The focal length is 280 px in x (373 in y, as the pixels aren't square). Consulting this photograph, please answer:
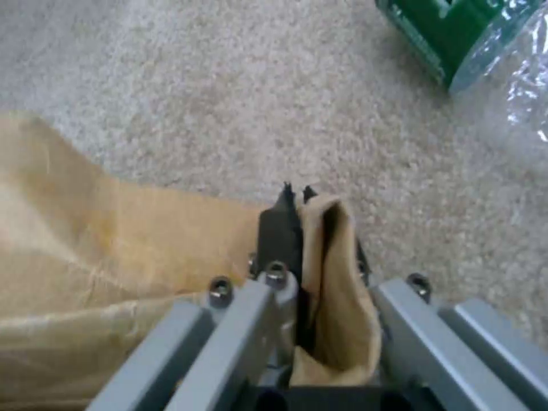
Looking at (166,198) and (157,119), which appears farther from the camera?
(157,119)

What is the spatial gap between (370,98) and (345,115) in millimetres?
16

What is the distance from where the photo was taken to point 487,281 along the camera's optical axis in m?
0.116

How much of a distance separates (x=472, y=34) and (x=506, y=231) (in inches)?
2.60

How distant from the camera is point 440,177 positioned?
134 mm

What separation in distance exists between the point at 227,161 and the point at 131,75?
0.094 meters

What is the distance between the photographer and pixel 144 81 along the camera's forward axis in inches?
7.37

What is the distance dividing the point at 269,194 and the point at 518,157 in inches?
4.69

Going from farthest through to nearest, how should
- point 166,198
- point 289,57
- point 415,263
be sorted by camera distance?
1. point 289,57
2. point 166,198
3. point 415,263

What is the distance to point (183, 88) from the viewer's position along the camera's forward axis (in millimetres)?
180

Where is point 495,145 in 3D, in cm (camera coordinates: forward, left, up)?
(13.4, -10.7, 2.2)

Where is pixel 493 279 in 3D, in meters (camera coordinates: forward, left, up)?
(0.116, -0.092, -0.023)

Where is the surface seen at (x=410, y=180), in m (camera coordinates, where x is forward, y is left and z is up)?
(0.136, -0.066, 0.010)

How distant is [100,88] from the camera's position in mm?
192

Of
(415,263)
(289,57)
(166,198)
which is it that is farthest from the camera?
(289,57)

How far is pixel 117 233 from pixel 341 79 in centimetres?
13.8

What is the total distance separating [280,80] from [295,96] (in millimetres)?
14

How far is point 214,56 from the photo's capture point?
184 millimetres

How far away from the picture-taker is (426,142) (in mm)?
140

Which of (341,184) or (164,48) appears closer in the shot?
(341,184)

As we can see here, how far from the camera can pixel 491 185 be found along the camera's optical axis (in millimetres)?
128

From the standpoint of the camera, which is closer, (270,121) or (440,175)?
(440,175)

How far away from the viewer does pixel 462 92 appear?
0.472 ft
